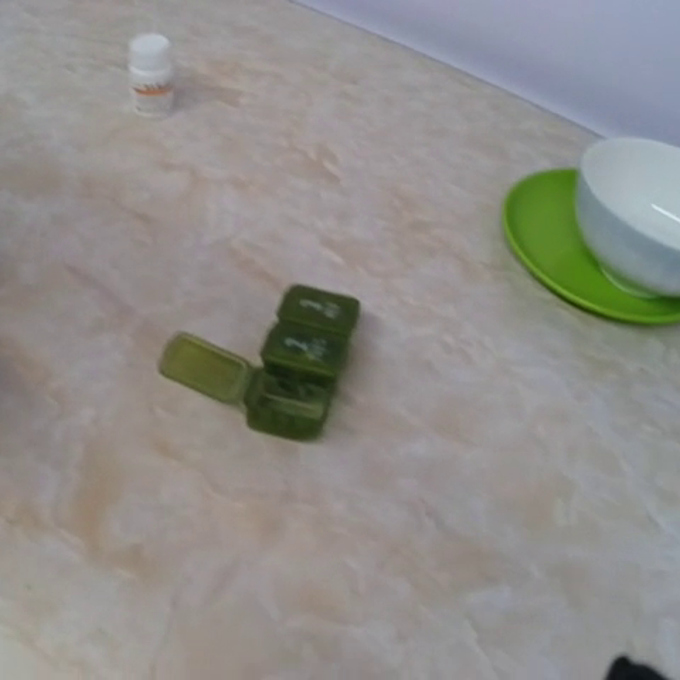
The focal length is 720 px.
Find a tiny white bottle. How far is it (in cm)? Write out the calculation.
Pixel: (150, 48)
Opposite edges: (151, 34), (151, 116)
Size in pixels = 116 - 34 = 82 px
Actual size ≈ 6.2 cm
Distance = focal length · actual size / size in pixels = 720 · 6.2 / 82 = 54.4 cm
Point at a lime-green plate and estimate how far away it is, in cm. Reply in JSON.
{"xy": [540, 223], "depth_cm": 46.5}
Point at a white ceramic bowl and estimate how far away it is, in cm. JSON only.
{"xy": [653, 204], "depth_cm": 43.9}
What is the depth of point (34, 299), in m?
0.408
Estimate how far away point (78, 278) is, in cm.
42.1
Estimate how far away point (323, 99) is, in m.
0.572
